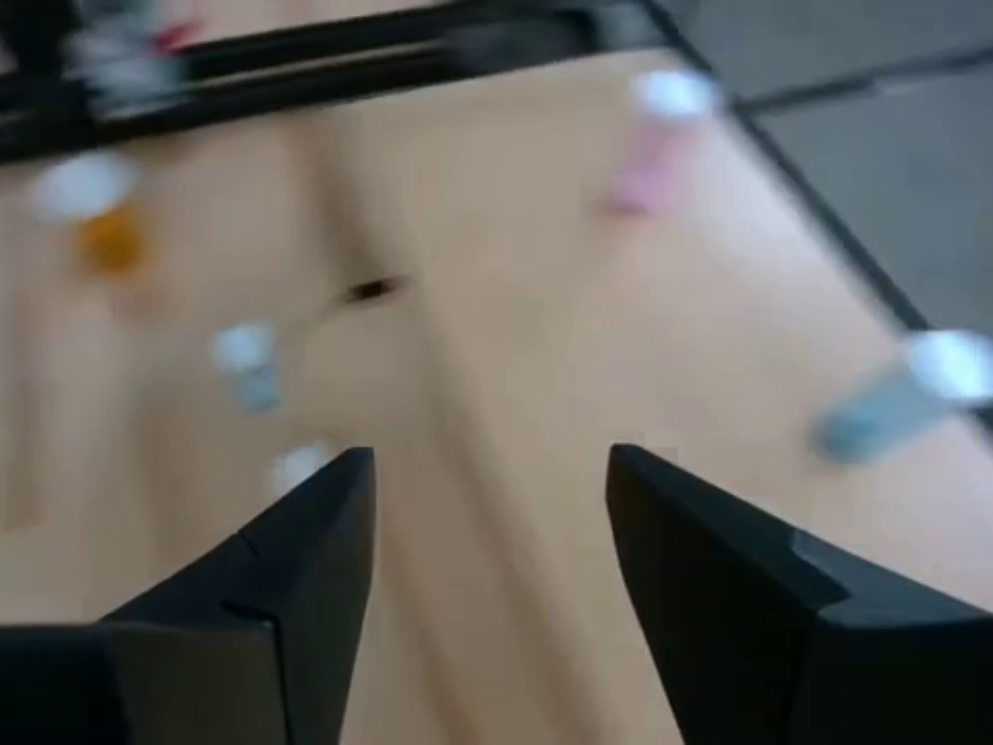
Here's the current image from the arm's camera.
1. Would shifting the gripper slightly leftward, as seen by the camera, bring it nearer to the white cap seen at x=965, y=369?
No.
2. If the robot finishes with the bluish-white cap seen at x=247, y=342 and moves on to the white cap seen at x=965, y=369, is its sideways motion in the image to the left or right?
Right.
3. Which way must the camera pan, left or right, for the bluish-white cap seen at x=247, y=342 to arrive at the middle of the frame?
Left.
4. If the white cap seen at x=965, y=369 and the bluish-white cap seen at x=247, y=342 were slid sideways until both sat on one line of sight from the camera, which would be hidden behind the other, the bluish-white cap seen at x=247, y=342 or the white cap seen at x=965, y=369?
The bluish-white cap.
